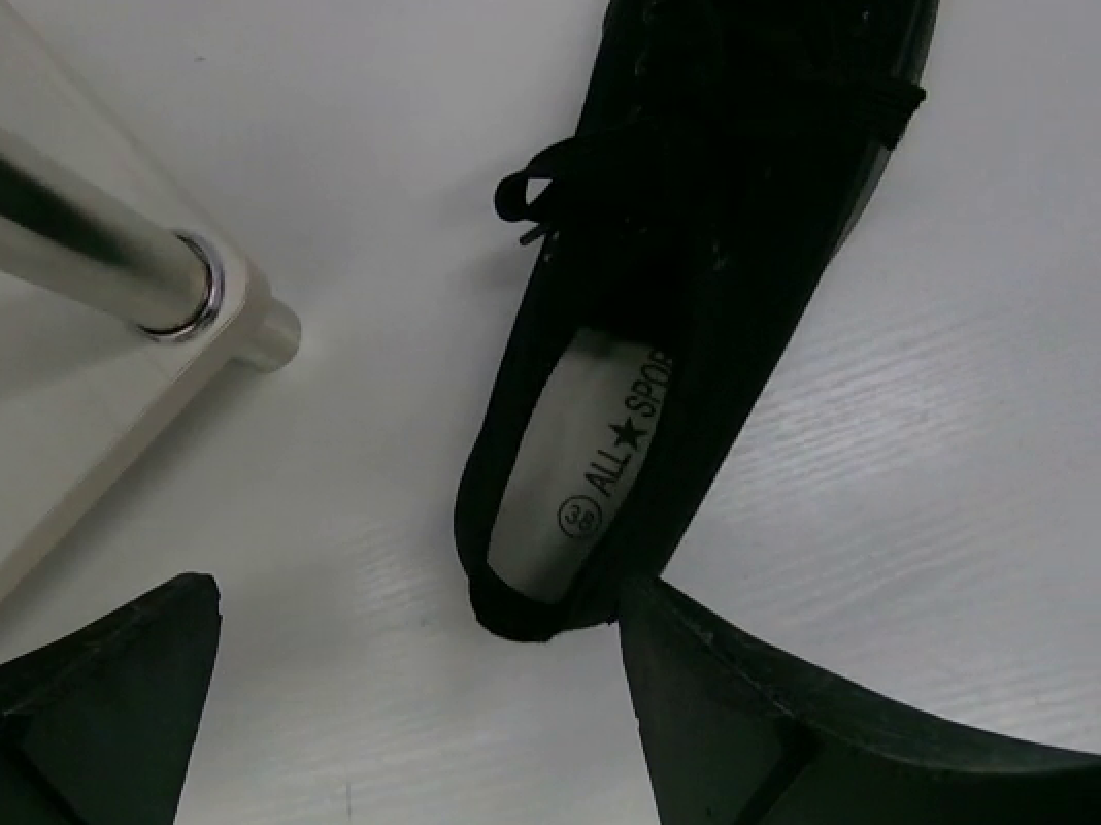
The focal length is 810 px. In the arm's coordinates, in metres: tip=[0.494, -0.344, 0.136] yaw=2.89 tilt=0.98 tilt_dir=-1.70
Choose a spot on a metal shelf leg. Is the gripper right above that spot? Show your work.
Metal shelf leg: pixel (11, 203)
Spot straight below the gripper: (468, 574)
Error right in the picture ≈ -0.067 m
Error up in the picture ≈ 0.067 m
Picture right, in the arm's axes = (cos(yaw), sin(yaw)) = (cos(2.89), sin(2.89)) = (-0.969, 0.249)
Picture up, in the arm's axes = (-sin(yaw), cos(yaw)) = (-0.249, -0.969)
Move = error right × picture right + error up × picture up = -0.067 × (-0.969, 0.249) + 0.067 × (-0.249, -0.969) = (0.048, -0.082) m
New position = tip + move = (0.494, -0.344) + (0.048, -0.082) = (0.542, -0.426) m
Distance to move = √(0.048² + (-0.082)²) = 0.095 m
Lined up (within 0.02 m)? 0.095 ≥ 0.02, so no
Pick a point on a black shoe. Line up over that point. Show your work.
Black shoe: pixel (710, 279)
Spot straight below the gripper: (468, 574)
Error right in the picture ≈ 0.061 m
Error up in the picture ≈ 0.068 m
Picture right, in the arm's axes = (cos(yaw), sin(yaw)) = (cos(2.89), sin(2.89)) = (-0.969, 0.249)
Picture up, in the arm's axes = (-sin(yaw), cos(yaw)) = (-0.249, -0.969)
Move = error right × picture right + error up × picture up = 0.061 × (-0.969, 0.249) + 0.068 × (-0.249, -0.969) = (-0.076, -0.051) m
New position = tip + move = (0.494, -0.344) + (-0.076, -0.051) = (0.418, -0.395) m
Distance to move = √((-0.076)² + (-0.051)²) = 0.092 m
Lined up before the move (within 0.02 m)? 0.092 ≥ 0.02, so no
